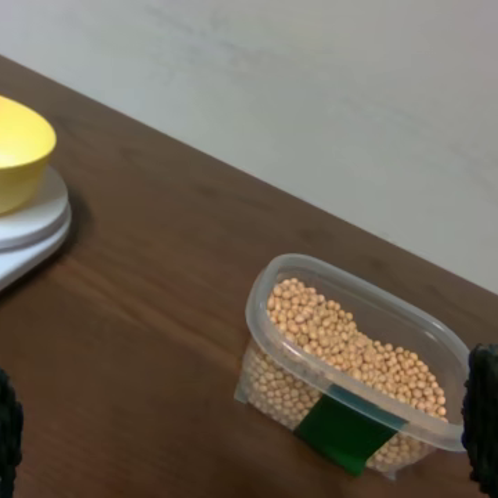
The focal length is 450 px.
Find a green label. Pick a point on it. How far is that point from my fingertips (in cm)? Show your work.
Where the fingertips would meet: pixel (228, 411), depth: about 9.5 cm
Green label: pixel (336, 429), depth: about 26.7 cm
Ahead = object depth - fingertip depth = 26.7 - 9.5 = 17.2 cm
Right of the fingertips: about 6.4 cm
Down from the fingertips: about 7.4 cm
Distance = sqrt(ahead^2 + right^2 + down^2) = sqrt(17.2^2 + 6.4^2 + 7.4^2) = 19.8 cm
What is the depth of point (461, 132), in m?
0.52
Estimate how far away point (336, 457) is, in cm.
27.9
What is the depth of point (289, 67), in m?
0.54
